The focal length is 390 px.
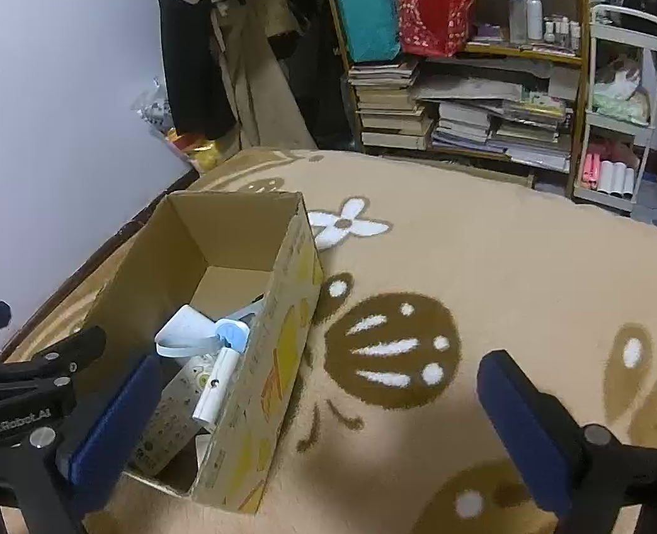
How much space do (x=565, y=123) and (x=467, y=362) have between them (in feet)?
3.006

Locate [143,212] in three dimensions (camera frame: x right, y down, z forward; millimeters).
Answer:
(-671, -191, 1286)

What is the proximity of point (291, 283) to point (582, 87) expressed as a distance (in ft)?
3.016

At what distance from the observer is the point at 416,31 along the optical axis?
815 mm

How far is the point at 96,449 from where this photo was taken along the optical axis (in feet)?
0.226

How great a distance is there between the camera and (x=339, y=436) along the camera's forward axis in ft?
0.929

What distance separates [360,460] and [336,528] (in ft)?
0.185

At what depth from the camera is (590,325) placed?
290mm

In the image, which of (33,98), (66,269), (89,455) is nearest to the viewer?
(89,455)

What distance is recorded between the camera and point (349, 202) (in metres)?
0.479

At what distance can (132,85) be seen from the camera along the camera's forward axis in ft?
3.521

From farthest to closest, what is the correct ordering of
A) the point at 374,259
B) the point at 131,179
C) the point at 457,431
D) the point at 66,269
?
the point at 131,179 → the point at 66,269 → the point at 374,259 → the point at 457,431

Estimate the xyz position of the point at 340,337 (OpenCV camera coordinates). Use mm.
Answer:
(11, 63, 343)

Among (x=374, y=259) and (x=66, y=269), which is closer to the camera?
(x=374, y=259)

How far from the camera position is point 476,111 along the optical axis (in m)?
0.974

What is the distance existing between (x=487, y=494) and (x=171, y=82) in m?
1.203

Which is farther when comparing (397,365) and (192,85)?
(192,85)

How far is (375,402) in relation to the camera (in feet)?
0.971

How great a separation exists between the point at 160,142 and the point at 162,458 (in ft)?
4.065

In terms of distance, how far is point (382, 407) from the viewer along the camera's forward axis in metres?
0.292

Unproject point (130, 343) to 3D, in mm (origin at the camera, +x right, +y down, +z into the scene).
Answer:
(-176, 71, 312)

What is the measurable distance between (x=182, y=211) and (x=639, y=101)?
1.059 m
